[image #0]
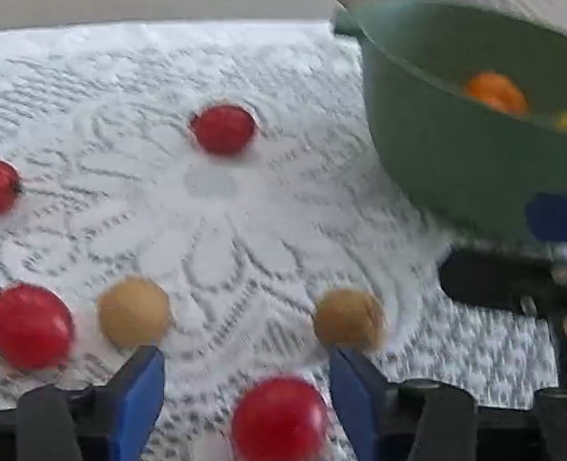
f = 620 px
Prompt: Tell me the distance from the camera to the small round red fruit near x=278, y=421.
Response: 18.0 cm

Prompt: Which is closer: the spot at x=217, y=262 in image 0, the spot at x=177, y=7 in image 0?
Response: the spot at x=217, y=262 in image 0

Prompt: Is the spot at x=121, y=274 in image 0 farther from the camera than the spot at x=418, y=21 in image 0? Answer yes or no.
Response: no

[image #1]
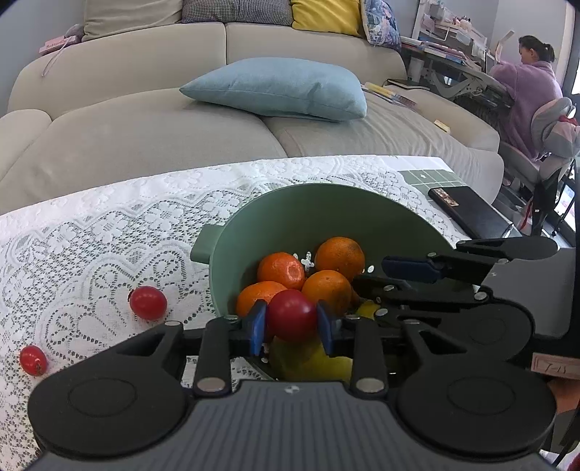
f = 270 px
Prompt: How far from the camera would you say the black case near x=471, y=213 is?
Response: 39.6 cm

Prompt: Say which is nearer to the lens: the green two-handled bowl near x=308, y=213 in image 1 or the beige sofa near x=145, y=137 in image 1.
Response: the green two-handled bowl

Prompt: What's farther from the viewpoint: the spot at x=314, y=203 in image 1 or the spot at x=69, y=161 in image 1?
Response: the spot at x=69, y=161 in image 1

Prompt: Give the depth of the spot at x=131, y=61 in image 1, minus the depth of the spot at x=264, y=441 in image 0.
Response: 53.8 cm

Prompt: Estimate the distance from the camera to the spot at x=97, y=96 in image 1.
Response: 71.4 cm

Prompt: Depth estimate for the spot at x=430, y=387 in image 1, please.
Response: 5.4 cm

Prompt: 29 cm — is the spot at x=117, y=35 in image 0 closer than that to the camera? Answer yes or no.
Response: no

